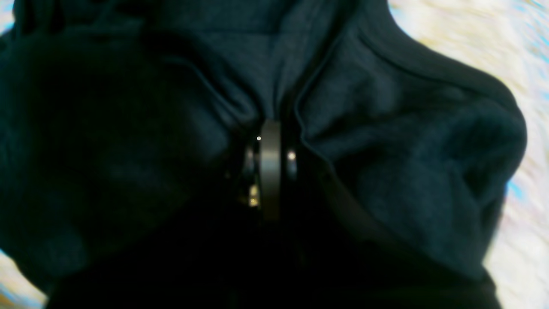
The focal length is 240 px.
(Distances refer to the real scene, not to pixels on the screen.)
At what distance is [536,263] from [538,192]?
0.112 ft

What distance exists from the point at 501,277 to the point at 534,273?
2.1 cm

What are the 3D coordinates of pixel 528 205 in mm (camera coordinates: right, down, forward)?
(123, 25, 112)

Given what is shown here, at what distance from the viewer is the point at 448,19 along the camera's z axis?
114mm

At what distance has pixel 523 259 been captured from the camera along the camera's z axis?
0.11 metres

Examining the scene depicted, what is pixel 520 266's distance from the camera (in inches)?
4.26

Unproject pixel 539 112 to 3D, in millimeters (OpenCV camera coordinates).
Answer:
(136, -22, 118)

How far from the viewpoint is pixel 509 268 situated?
0.351 feet

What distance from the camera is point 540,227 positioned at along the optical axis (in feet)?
0.37

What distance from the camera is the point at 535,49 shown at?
0.12 m

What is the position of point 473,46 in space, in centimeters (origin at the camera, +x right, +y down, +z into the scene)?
(9.8, -5.3, 11.5)

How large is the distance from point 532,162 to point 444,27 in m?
0.08

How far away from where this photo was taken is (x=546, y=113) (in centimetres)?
11.8

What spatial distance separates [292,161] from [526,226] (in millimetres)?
120

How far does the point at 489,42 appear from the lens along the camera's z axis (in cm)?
11.7

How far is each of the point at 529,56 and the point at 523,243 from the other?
3.74 inches

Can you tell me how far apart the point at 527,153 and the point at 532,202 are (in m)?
0.02

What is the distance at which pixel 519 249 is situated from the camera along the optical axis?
0.11m
